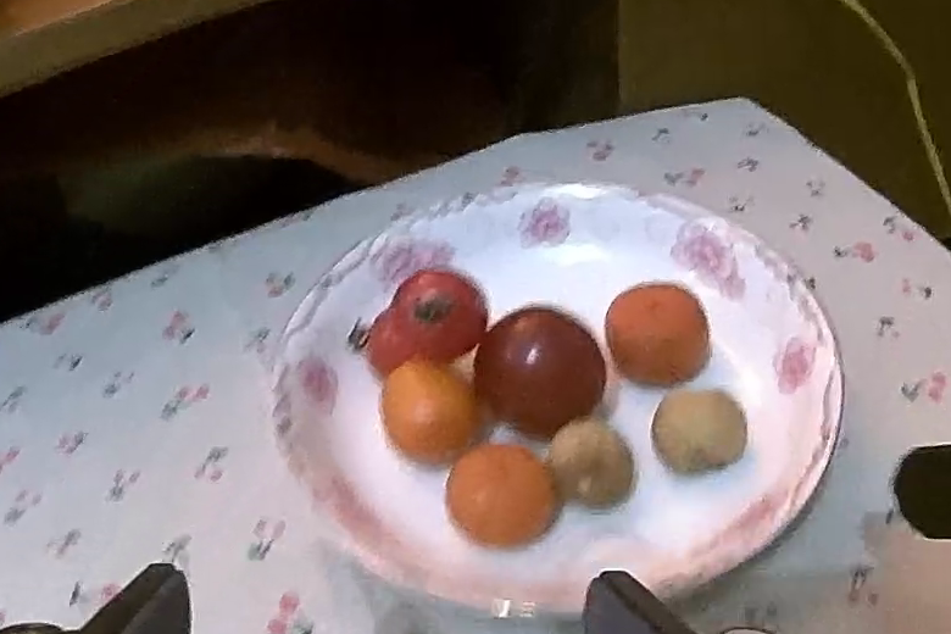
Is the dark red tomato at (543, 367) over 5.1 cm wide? nope
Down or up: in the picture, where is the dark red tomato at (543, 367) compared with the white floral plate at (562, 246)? down
